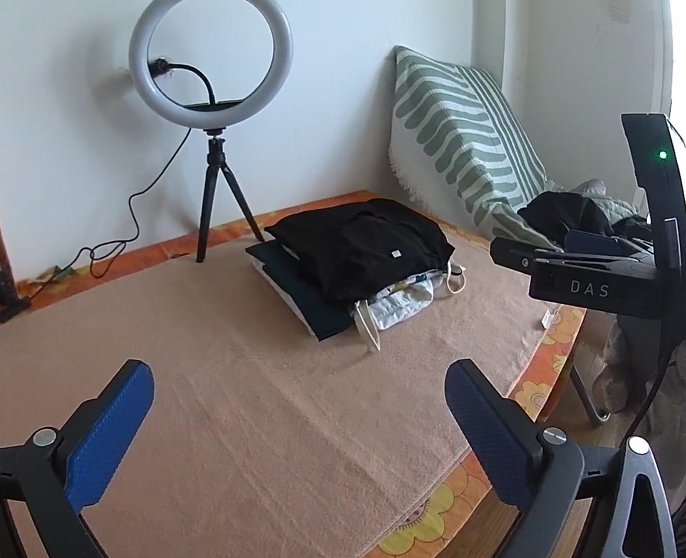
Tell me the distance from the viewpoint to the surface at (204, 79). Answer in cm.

43.1 cm

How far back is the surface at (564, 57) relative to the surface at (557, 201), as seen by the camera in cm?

32.9 cm

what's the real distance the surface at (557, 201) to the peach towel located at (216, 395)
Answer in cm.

81.5 cm

